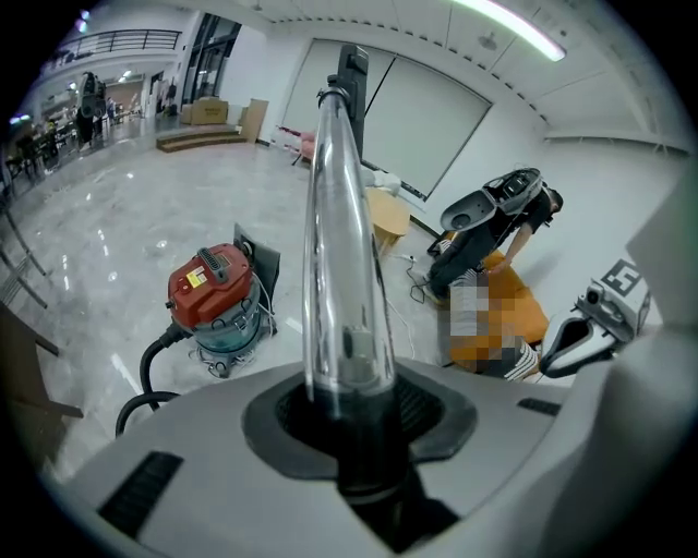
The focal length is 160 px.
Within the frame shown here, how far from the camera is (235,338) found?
1.721ft

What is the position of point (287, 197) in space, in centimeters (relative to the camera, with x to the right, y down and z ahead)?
(-74.4, -92.1, 171.3)

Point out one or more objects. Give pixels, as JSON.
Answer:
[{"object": "wand", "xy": [344, 271]}]

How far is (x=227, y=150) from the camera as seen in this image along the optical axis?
2.091 m

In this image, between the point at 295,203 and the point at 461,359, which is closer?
the point at 461,359

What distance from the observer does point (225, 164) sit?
1744mm

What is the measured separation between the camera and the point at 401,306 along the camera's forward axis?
1.306 metres

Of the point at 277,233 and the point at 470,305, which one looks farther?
the point at 277,233

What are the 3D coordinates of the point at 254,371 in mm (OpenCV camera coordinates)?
(-447, 431, 631)

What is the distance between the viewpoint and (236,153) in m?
2.127

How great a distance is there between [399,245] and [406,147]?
194.2 centimetres

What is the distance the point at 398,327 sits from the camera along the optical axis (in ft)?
3.782

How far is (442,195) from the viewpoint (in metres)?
2.561

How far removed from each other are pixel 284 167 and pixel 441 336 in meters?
3.222

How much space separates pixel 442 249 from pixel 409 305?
3.521ft

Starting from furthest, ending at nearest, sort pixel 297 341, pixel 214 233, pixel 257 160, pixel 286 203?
pixel 257 160, pixel 286 203, pixel 214 233, pixel 297 341

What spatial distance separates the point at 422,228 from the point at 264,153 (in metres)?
3.461

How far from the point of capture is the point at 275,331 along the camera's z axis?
782 millimetres
